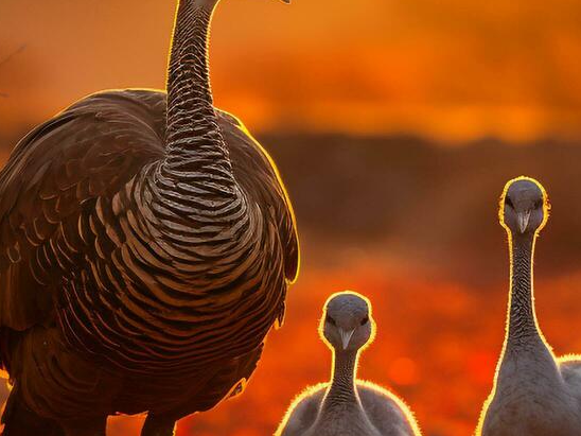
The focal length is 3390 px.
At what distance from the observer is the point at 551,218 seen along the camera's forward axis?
52767 mm

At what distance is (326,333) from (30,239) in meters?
1.61

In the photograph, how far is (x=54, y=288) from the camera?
46.5ft

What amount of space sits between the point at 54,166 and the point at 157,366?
1111 mm

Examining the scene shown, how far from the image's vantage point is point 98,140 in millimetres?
14479

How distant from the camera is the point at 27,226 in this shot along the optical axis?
14.4m

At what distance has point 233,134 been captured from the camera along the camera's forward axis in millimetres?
15624

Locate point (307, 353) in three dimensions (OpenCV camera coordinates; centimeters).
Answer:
(17, 134, 3360)

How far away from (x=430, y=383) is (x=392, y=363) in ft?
7.21

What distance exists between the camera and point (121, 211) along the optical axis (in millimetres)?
13538

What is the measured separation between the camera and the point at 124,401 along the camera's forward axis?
1451 cm

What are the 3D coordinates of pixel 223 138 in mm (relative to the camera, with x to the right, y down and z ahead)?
(-293, -346, 14810)

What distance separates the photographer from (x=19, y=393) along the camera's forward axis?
49.4ft

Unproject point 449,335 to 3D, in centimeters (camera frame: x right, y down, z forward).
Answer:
(165, 122, 3528)

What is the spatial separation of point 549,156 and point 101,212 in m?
43.9

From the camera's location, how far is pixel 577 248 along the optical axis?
52467 millimetres

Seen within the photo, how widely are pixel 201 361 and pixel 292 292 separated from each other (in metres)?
31.0

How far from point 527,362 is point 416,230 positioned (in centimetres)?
4663
